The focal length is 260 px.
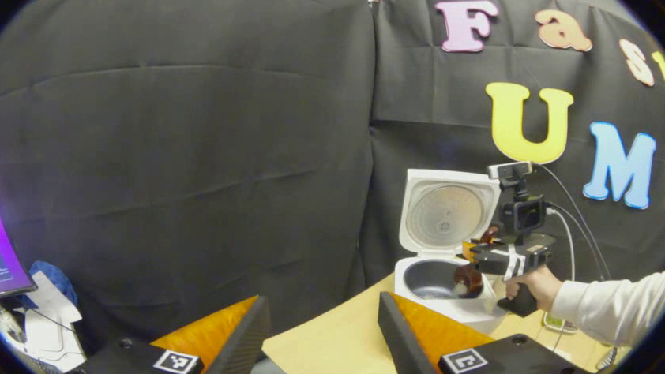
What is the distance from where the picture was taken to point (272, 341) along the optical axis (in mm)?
503

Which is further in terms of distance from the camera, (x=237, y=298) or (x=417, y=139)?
(x=417, y=139)

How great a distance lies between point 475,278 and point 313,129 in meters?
0.782

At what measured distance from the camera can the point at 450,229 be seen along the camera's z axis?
2.115 ft

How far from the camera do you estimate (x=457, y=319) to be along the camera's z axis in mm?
370

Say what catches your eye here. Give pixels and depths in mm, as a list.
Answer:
- cooker (441,245): 667 mm

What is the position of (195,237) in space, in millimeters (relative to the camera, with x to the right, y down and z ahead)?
(-416, 177, 672)

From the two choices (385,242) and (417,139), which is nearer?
(417,139)

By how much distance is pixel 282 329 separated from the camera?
95.6 centimetres

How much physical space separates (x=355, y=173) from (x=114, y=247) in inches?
39.18

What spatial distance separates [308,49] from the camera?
0.853 metres

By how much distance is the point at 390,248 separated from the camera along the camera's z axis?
3.924 ft

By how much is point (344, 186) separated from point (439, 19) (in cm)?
106.5

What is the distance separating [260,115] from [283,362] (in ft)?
2.643

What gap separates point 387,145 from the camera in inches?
45.46

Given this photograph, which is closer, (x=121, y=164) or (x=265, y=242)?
(x=121, y=164)

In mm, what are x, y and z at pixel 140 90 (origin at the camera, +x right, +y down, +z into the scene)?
(-518, -299, 486)

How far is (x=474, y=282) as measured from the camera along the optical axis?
1.630 feet
